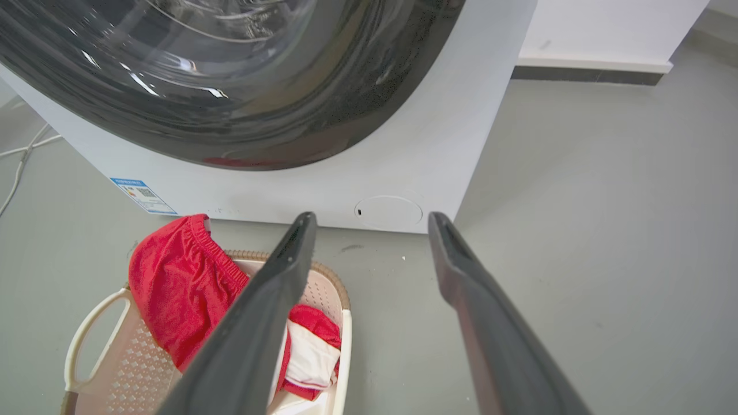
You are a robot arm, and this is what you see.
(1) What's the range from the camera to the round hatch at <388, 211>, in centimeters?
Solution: Approximately 50.9 centimeters.
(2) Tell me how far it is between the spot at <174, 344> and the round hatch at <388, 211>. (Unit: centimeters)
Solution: roughly 38.3 centimeters
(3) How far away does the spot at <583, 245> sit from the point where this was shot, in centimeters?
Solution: Its depth is about 52.9 centimeters.
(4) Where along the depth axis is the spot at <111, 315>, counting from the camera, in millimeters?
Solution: Somewhere near 496 millimeters.
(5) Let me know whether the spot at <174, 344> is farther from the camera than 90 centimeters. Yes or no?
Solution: no
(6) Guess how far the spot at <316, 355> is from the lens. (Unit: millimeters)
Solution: Around 390 millimeters.
